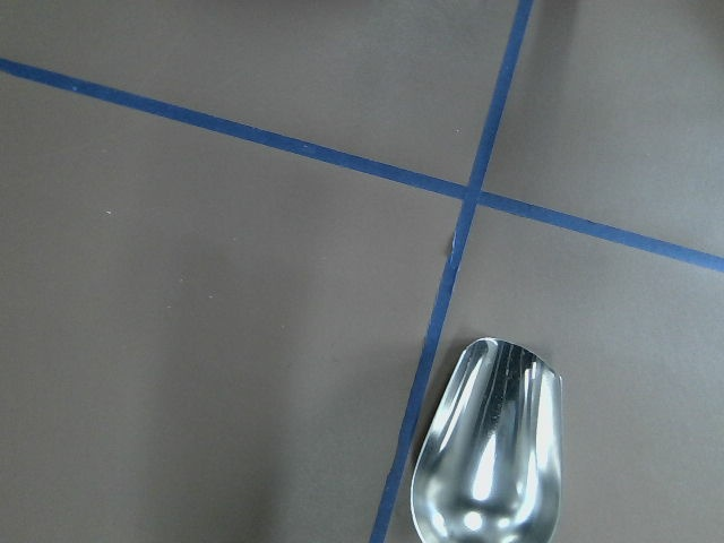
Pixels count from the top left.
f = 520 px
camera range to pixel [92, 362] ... 36.0 centimetres.
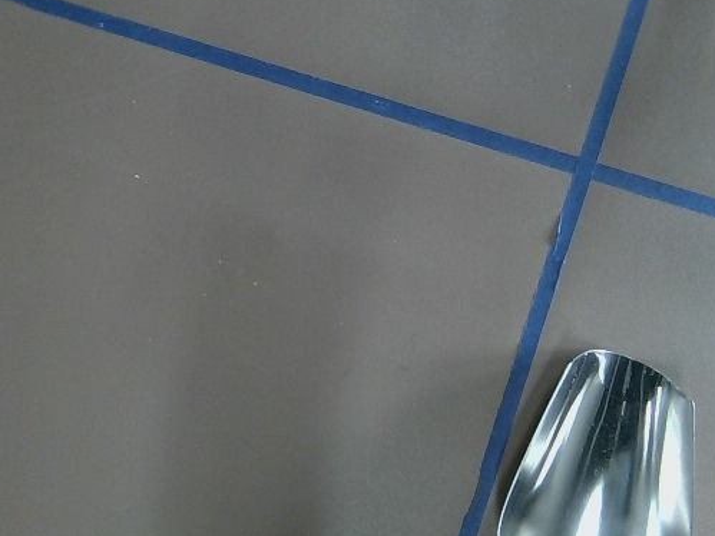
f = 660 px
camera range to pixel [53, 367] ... 38.1 centimetres.
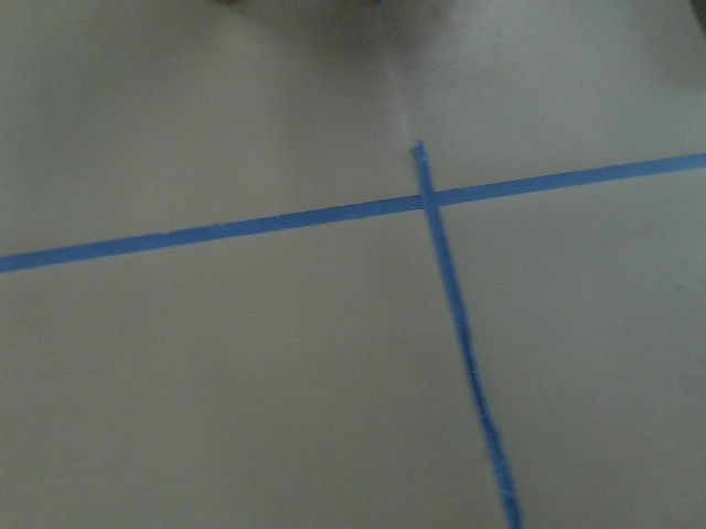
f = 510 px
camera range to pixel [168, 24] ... 34.4 centimetres.
